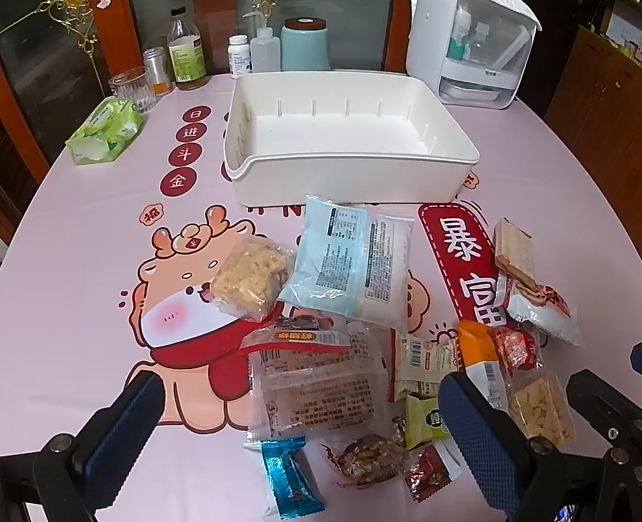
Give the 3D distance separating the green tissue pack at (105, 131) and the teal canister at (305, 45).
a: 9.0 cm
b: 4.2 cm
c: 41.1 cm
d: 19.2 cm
c
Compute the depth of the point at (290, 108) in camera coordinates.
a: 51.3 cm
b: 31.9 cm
a
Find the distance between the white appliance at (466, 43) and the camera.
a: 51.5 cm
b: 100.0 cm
a
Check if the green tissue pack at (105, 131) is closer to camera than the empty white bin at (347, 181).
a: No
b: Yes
a
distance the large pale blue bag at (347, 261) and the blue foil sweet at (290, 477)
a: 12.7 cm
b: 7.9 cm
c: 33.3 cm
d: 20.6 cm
d
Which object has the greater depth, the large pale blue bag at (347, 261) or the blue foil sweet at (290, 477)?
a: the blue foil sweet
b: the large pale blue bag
b
